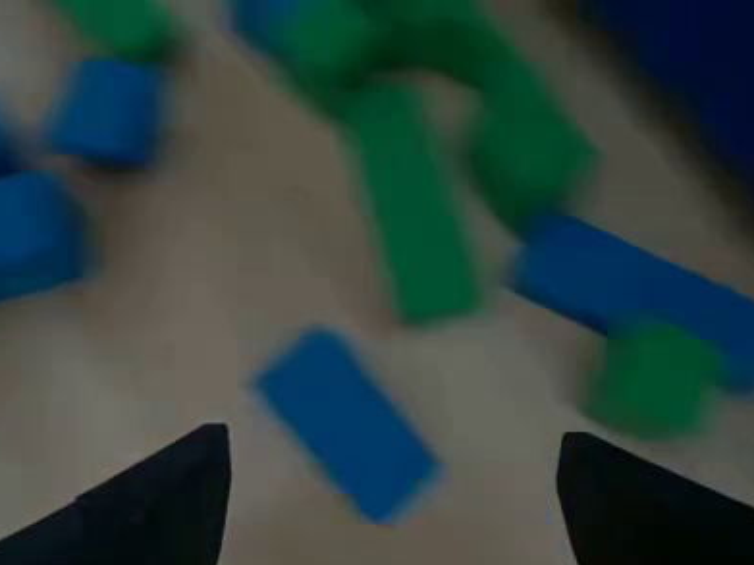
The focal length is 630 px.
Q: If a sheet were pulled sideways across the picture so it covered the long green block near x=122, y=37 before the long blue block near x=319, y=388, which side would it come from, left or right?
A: left
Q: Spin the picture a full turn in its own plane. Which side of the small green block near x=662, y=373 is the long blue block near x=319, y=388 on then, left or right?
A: left
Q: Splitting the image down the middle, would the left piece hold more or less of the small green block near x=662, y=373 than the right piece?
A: less
